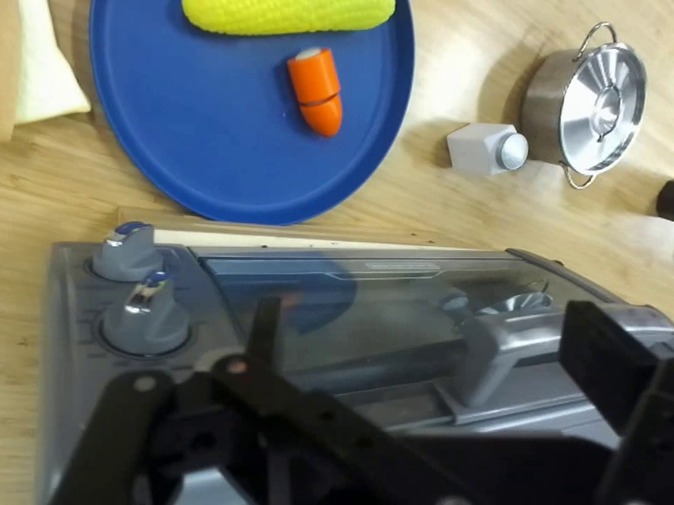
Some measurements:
### To describe the white shaker compared to the pot seen at (x=585, y=99) in real life, which word is inaccurate, smaller or bigger?
bigger

### Would tapping the white shaker from the left move it closer to the middle of the image?
no

### If a report wrongly lists one of the white shaker or the pot seen at (x=585, y=99) as the larger, which one does it list?
the white shaker

### After mirroring the image top-to-bottom, is the pot seen at (x=585, y=99) on the left or right side?
right

### If the camera panned left, would the white shaker's distance from the centre of the view grow?
yes

